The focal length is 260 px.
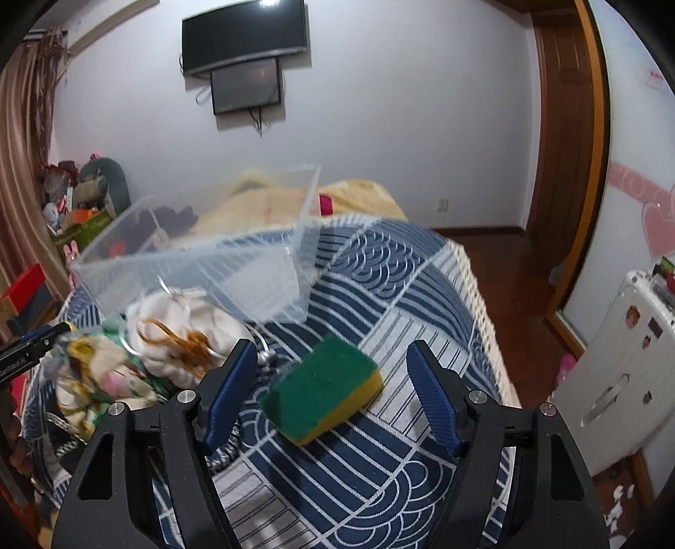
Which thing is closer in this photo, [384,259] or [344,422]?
[344,422]

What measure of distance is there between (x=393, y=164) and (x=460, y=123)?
571 millimetres

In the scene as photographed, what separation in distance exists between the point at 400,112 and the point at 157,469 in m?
1.719

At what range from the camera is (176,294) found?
0.495 feet

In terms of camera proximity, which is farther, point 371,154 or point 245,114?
point 371,154

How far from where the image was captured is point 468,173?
153.2 cm

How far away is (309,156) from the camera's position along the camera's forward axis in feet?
4.636

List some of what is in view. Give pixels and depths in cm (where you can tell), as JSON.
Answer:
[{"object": "white drawstring pouch", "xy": [177, 334], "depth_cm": 12.8}, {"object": "white suitcase", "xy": [625, 363]}]

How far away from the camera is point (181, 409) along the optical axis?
0.063 m

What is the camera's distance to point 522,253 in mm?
1568

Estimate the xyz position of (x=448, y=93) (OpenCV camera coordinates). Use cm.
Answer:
(75.0, -118.5, 120.4)

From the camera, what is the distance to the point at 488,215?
173.7 centimetres

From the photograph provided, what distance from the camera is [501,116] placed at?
1.274 metres

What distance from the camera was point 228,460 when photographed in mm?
122

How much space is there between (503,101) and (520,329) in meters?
1.546

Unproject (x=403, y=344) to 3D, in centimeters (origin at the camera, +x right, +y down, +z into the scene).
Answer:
(5.0, 4.3, 17.0)

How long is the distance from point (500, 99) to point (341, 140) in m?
1.236

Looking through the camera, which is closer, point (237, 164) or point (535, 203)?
point (237, 164)
